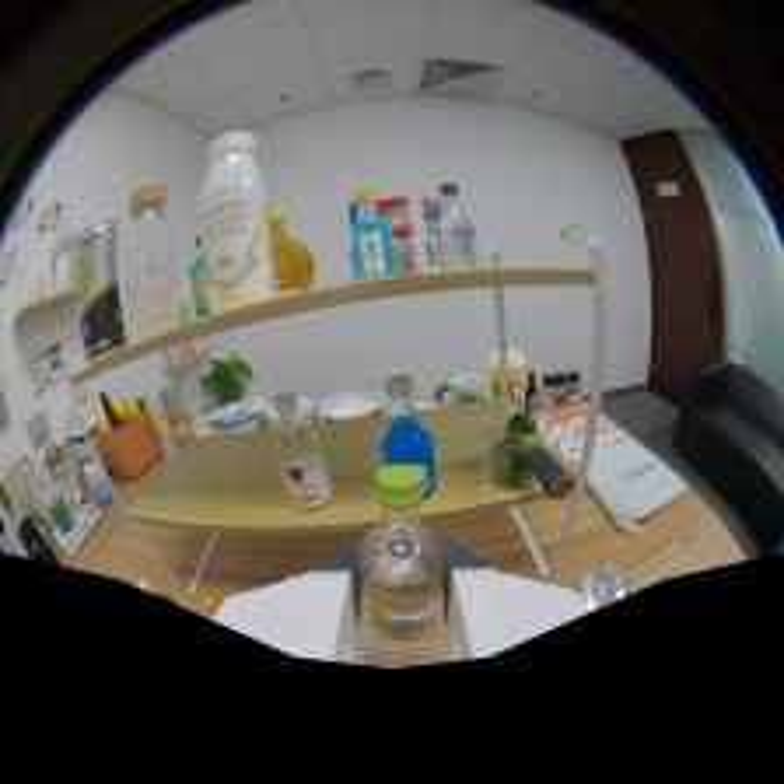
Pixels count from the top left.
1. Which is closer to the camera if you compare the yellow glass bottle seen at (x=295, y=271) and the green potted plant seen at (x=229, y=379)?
The yellow glass bottle
